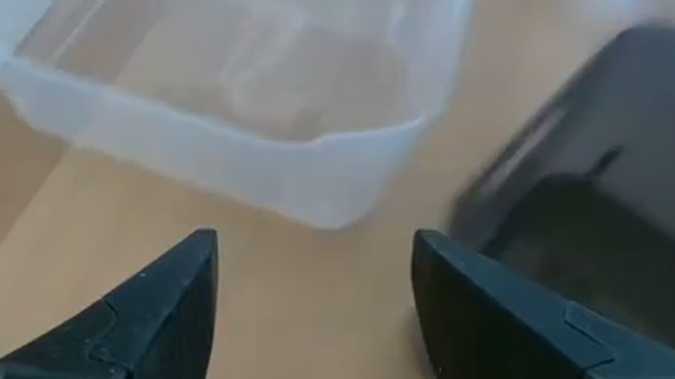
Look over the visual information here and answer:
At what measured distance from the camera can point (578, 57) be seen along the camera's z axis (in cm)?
31.6

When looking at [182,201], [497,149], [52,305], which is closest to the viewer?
[52,305]

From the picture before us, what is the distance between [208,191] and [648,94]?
0.198 meters

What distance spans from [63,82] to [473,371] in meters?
0.186

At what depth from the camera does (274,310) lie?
226mm

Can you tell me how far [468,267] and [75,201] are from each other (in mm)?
199

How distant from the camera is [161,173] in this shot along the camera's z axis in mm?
249

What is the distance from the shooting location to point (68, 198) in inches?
9.30

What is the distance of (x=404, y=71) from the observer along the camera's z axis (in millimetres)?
299

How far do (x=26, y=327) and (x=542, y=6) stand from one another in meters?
0.315

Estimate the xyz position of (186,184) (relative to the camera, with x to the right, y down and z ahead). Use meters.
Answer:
(-0.069, -0.002, 0.248)

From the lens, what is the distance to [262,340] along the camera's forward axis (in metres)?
0.219

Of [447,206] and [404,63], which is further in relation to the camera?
[404,63]

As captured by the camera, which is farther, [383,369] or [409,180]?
[409,180]

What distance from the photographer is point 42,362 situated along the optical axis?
5.5 centimetres

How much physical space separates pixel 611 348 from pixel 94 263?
203 millimetres

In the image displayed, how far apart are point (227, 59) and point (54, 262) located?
13.4cm

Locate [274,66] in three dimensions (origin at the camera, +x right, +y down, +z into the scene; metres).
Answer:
(-0.034, -0.065, 0.290)

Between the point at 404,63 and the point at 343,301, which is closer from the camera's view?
the point at 343,301

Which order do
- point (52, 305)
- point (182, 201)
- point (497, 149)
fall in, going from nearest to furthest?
point (52, 305) → point (182, 201) → point (497, 149)

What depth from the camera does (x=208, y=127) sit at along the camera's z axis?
20.1cm

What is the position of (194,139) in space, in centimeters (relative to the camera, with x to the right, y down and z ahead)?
(-5.6, -1.9, 21.2)

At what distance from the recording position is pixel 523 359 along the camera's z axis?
7.3 centimetres
